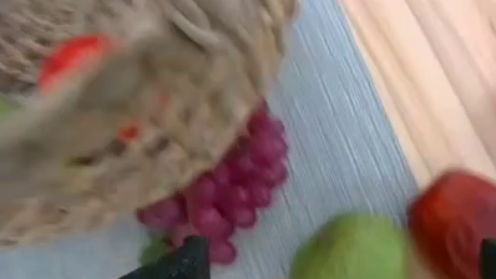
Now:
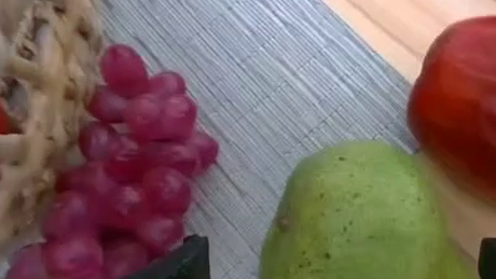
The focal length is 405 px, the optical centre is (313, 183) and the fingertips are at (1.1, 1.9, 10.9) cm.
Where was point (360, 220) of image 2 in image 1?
[365, 261]
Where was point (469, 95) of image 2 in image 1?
[446, 217]
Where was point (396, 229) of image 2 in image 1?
[382, 273]
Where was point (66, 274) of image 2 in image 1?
[199, 226]
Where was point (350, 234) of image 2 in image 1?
[359, 265]
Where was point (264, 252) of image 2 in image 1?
[299, 254]
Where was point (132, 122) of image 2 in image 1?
[254, 149]
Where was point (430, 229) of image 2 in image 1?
out of view
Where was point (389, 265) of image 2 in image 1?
out of view
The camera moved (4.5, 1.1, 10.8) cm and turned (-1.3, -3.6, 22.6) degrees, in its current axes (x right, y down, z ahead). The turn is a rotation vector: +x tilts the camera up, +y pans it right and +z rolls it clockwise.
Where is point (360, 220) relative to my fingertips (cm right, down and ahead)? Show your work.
Match in image 1: (365, 261)
Lens distortion: small
Without the rotation = (365, 261) rotated by (1.3, 3.6, -22.6) degrees = (415, 221)
Parallax in x = 415 − 360 = 55 px
Pixels from centre = 415 − 313 = 102 px
Depth = (focal length × move right − pixels from centre × move ahead) / parallax = (405 × 4.5 − 102 × 10.8) / 55 = (1822.5 − 1101.6) / 55 = 720.9 / 55 = 13.1 cm
Right of the camera = (x − centre x) × depth / focal length = (360 − 313) × 13.1 / 405 = 1.5 cm
Down from the camera = (y − centre y) × depth / focal length = (220 − 183) × 13.1 / 405 = 1.2 cm
From the fingertips = (right, down, depth) − fingertips = (1.5, 1.2, 13.1) − (1.1, 1.9, 10.9) = (0.4, -0.7, 2.2) cm
If I closed now, would that point be between the fingertips? no
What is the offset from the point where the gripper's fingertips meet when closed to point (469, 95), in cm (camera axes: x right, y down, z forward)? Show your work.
Match in image 1: (446, 217)
Lens distortion: small
Without the rotation = (446, 217) rotated by (1.3, 3.6, -22.6) degrees = (475, 149)
Parallax in y = 149 − 95 = 54 px
Pixels from centre = 149 − 183 = -34 px
Depth = (focal length × move down − pixels from centre × move ahead) / parallax = (405 × 1.1 − (-34) × 10.8) / 54 = (445.5 − (-367.2)) / 54 = 812.7 / 54 = 15.1 cm
Right of the camera = (x − centre x) × depth / focal length = (469 − 313) × 15.1 / 405 = 5.8 cm
Down from the camera = (y − centre y) × depth / focal length = (95 − 183) × 15.1 / 405 = -3.3 cm
From the fingertips = (right, down, depth) − fingertips = (5.8, -3.3, 15.1) − (1.1, 1.9, 10.9) = (4.7, -5.2, 4.2) cm
If I closed now, would that point be between the fingertips? no
